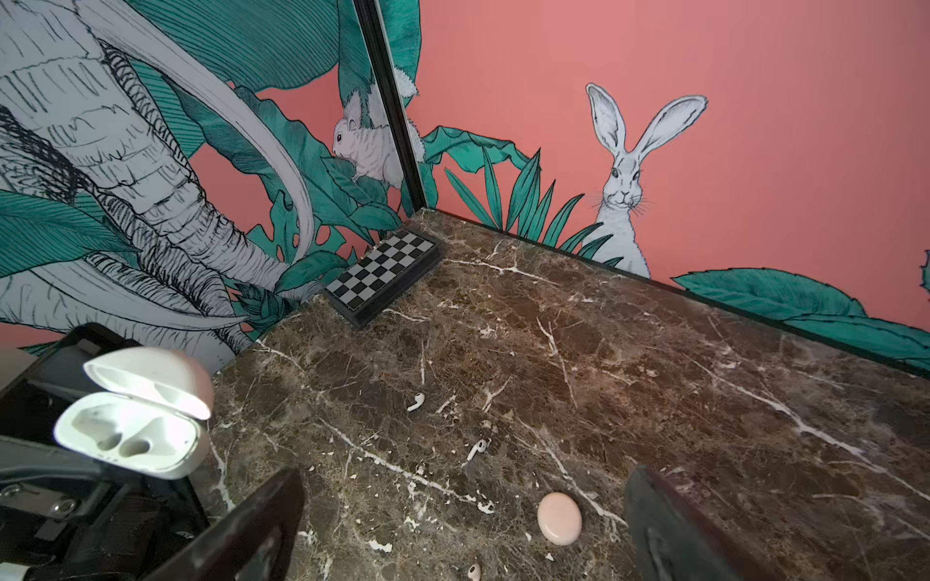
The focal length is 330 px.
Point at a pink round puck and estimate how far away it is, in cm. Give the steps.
Position in the image: (558, 518)
Edge pixels: (540, 529), (579, 509)
Apparent size = √((579 - 540)² + (529 - 509)²) = 44 px
Real size ≈ 5.0 cm
Distance from the camera = focal length · real size / apparent size = 330 · 5.0 / 44 = 37.5 cm
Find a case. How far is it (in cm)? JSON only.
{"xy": [131, 432], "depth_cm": 12.9}
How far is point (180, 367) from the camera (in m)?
0.134
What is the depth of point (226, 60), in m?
0.530
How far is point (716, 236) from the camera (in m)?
0.521
